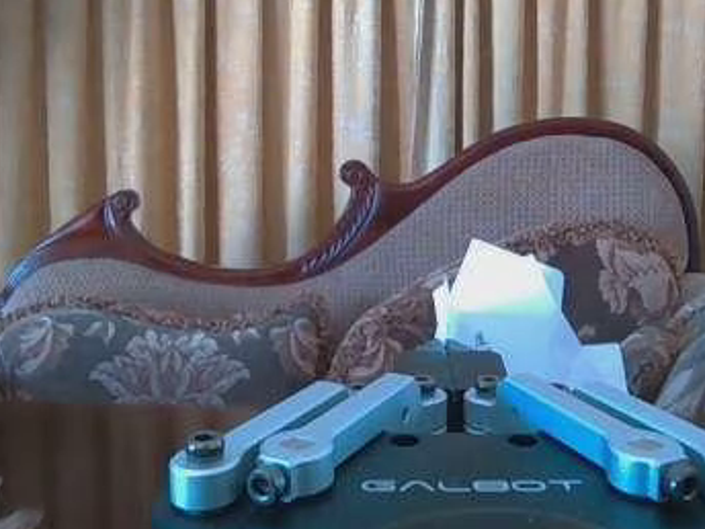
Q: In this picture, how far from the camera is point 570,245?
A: Close to 1623 millimeters.
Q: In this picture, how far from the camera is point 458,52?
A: Close to 2362 millimeters.
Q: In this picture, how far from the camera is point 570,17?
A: Close to 2337 millimeters.
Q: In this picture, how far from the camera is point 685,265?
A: Close to 1828 millimeters.
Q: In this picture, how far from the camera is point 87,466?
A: Close to 648 millimeters.
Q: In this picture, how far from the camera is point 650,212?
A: Close to 1788 millimeters.
